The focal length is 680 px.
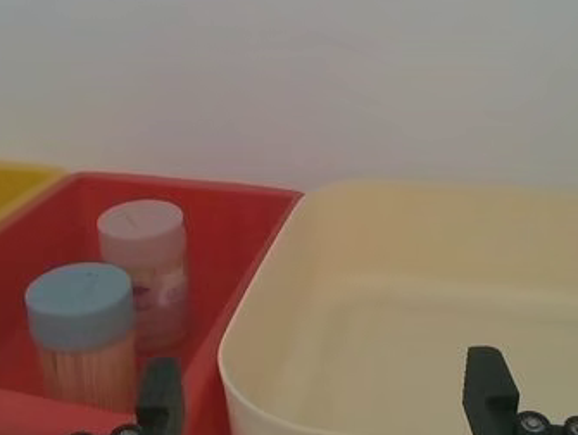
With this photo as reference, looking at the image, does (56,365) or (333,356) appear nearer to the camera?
(56,365)

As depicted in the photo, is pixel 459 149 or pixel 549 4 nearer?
pixel 549 4

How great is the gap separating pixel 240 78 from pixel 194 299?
175 millimetres

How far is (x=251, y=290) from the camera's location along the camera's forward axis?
32.8 cm

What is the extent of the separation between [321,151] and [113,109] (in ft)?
0.570

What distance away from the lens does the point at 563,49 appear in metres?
0.471

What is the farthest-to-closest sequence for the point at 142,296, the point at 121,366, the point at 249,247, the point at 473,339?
the point at 249,247 > the point at 473,339 > the point at 142,296 > the point at 121,366

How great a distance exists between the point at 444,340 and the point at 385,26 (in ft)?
0.736

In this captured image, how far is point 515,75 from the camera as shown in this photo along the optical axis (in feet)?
1.589

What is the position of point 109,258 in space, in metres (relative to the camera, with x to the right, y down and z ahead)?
(-0.101, 0.023, 0.384)

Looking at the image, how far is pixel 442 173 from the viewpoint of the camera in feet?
1.714

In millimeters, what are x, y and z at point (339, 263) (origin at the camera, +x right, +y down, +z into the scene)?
(35, 32, 475)

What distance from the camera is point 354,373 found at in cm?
39.8

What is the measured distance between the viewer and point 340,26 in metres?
0.494

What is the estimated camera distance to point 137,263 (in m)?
0.381

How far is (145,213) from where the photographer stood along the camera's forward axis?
0.402m

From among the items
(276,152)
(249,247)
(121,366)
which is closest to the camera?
(121,366)

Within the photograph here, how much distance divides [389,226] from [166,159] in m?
0.200

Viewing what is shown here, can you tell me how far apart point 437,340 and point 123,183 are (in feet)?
0.789

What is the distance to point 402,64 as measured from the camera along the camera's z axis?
1.629 ft

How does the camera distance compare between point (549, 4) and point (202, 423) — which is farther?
point (549, 4)

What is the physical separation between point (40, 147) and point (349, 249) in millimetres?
289

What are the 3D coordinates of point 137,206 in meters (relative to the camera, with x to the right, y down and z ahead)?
(-0.091, -0.007, 0.408)
